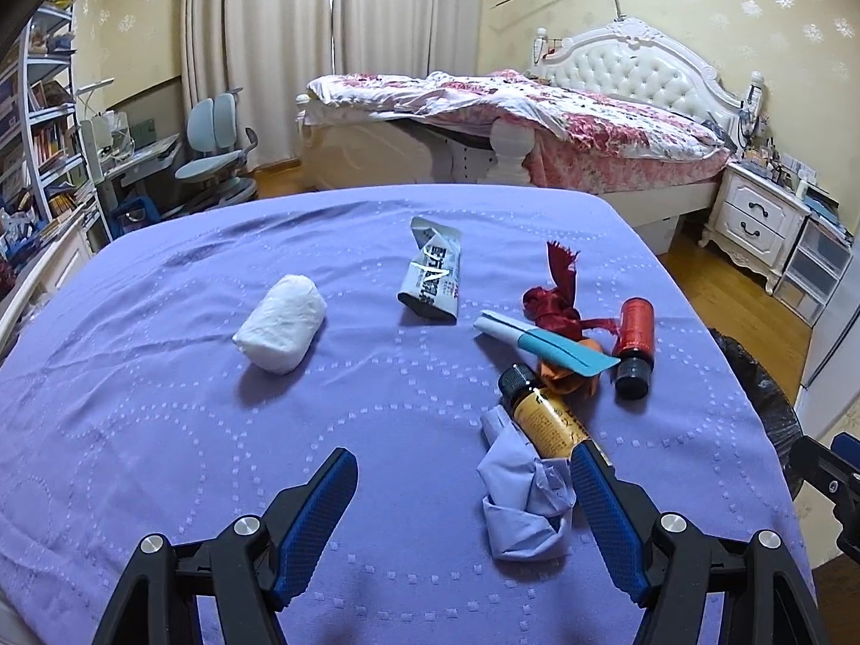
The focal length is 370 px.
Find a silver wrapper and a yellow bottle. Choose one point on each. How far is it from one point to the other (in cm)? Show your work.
Silver wrapper: pixel (432, 278), depth ≈ 23.5 cm
Yellow bottle: pixel (544, 414), depth ≈ 15.6 cm
Gap across the image ≈ 9.4 cm
Depth gap = 23.5 − 15.6 = 7.9 cm
Straight-line distance = √(gap across the image² + depth gap²) = √(9.4² + 7.9²) = 12.3 cm
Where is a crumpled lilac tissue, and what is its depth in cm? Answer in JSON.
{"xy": [527, 503], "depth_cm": 13.2}
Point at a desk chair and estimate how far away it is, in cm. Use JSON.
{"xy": [211, 149], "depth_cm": 164.7}
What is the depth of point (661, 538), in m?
0.065
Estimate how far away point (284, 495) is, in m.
0.083
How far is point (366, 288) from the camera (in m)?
0.251
